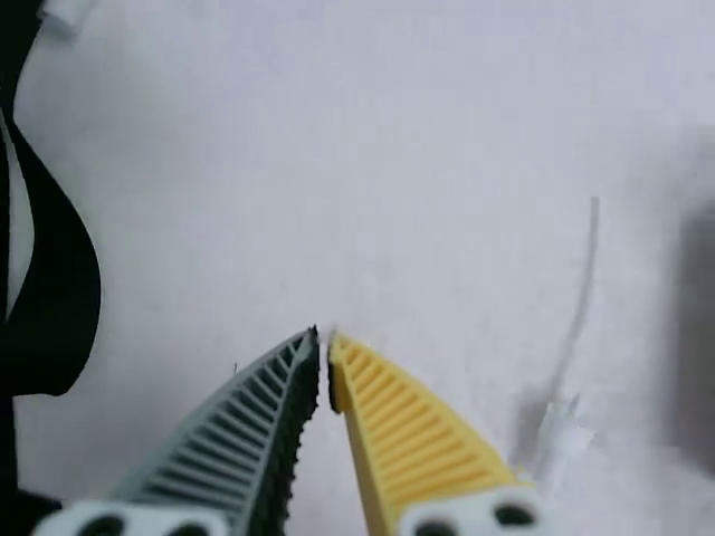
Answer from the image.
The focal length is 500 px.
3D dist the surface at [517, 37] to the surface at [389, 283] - 12.8 centimetres
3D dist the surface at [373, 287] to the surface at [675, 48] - 17.4 centimetres
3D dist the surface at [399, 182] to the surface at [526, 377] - 11.3 centimetres
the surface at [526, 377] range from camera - 24.5 centimetres
